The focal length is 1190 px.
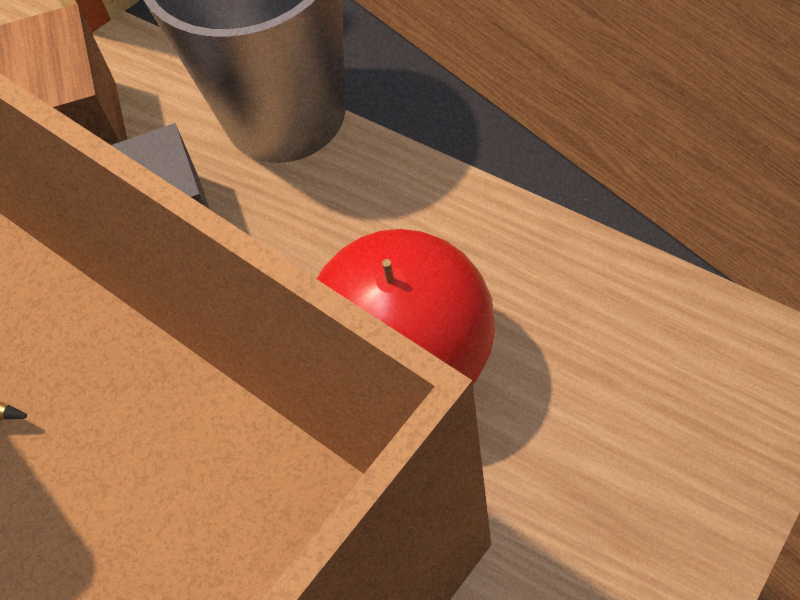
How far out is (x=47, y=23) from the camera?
1.420 ft

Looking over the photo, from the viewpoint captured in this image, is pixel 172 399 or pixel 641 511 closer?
pixel 641 511

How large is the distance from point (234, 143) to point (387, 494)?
22.5 cm

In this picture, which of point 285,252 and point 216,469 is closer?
point 216,469

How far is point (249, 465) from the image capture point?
0.386 metres

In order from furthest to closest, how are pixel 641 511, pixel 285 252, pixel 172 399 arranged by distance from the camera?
pixel 285 252
pixel 172 399
pixel 641 511

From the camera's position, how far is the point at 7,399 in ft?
1.336

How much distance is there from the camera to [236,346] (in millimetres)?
360

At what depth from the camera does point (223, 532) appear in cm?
37.6

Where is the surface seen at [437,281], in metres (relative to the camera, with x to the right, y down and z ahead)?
(0.011, -0.005, 0.355)

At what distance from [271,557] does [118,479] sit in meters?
0.059

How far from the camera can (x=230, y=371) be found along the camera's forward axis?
0.394 meters

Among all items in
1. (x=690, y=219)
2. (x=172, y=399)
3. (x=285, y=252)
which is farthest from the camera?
(x=690, y=219)

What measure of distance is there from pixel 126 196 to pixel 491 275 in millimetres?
147

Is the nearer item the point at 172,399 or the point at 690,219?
the point at 172,399

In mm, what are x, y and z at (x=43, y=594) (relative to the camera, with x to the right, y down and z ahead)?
(-111, 92, 372)

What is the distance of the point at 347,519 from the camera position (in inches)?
9.90

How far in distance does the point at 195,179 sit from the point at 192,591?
140 mm

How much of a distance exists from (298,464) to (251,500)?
19mm

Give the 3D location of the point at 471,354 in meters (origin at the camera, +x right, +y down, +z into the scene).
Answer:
(0.022, 0.016, 0.359)

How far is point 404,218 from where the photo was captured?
0.430m

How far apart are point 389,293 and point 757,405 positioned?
12.7 cm

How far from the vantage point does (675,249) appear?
414 millimetres
